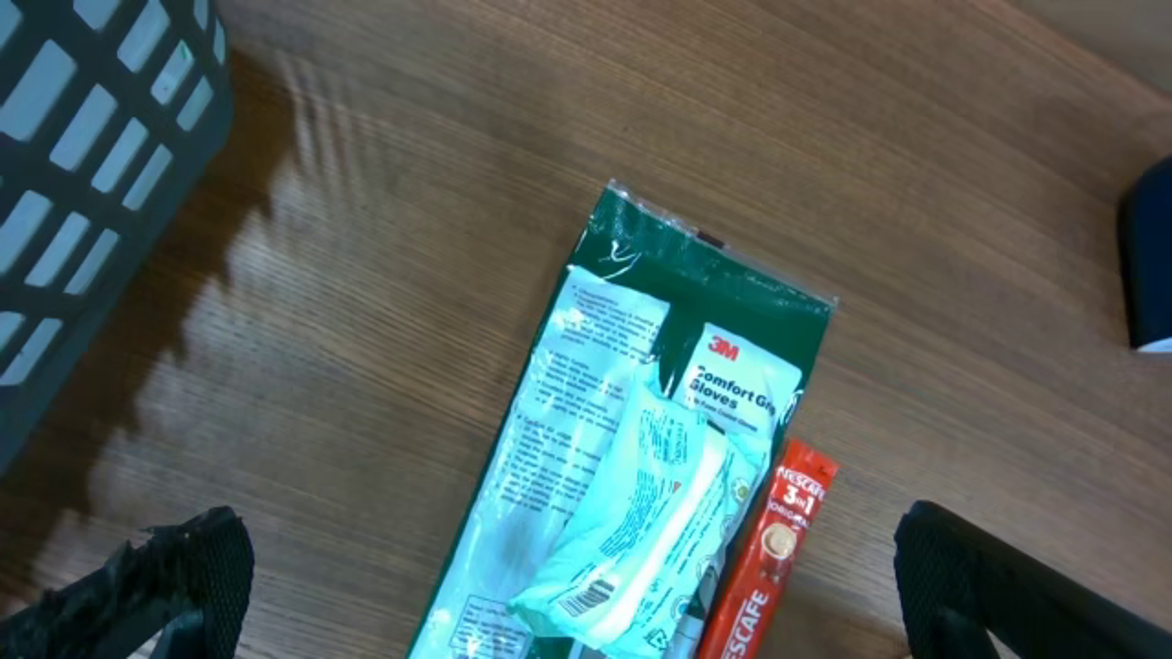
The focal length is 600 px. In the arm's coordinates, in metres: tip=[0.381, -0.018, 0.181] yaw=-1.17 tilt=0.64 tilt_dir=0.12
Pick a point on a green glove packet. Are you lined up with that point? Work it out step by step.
Green glove packet: at (640, 440)
Where the gripper would land if lowered straight down: (505, 465)
Offset right in the picture: about 0.055 m
Offset up in the picture: about 0.012 m
Picture right, in the arm's axes = (cos(yaw), sin(yaw)) = (cos(-1.17), sin(-1.17)) = (0.390, -0.921)
Picture up, in the arm's axes = (-sin(yaw), cos(yaw)) = (0.921, 0.390)
Move = offset right * picture right + offset up * picture up = 0.055 * (0.390, -0.921) + 0.012 * (0.921, 0.390) = (0.033, -0.046) m
Goal = tip + move = (0.381, -0.018) + (0.033, -0.046) = (0.414, -0.064) m
Distance to move = sqrt(0.033^2 + (-0.046)^2) = 0.057 m
Lined up (within 0.02 m)? 0.057 >= 0.02, so no
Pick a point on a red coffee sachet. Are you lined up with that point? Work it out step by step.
Red coffee sachet: at (770, 561)
Where the gripper would land if lowered straight down: (505, 465)
Offset right in the picture: about 0.132 m
Offset up in the picture: about -0.048 m
Picture right, in the arm's axes = (cos(yaw), sin(yaw)) = (cos(-1.17), sin(-1.17)) = (0.390, -0.921)
Picture up, in the arm's axes = (-sin(yaw), cos(yaw)) = (0.921, 0.390)
Move = offset right * picture right + offset up * picture up = 0.132 * (0.390, -0.921) + (-0.048) * (0.921, 0.390) = (0.007, -0.140) m
Goal = tip + move = (0.381, -0.018) + (0.007, -0.140) = (0.388, -0.158) m
Distance to move = sqrt(0.007^2 + (-0.140)^2) = 0.140 m
Lined up (within 0.02 m)? 0.140 >= 0.02, so no
